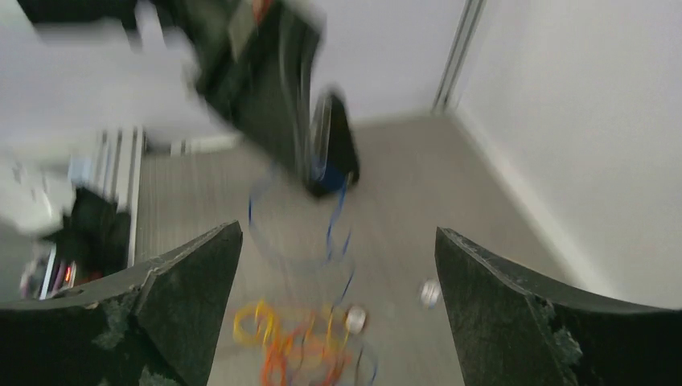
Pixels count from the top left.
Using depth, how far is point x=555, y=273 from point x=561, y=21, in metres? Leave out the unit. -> 0.421
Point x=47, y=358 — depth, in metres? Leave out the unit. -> 0.056
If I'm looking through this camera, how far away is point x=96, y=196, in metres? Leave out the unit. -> 0.485
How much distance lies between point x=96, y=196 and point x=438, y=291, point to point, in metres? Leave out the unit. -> 0.531
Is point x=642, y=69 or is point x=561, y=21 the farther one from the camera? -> point x=561, y=21
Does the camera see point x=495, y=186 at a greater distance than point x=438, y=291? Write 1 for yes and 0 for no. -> 1
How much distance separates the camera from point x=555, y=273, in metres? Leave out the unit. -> 0.599
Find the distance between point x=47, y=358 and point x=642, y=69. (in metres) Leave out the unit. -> 0.639
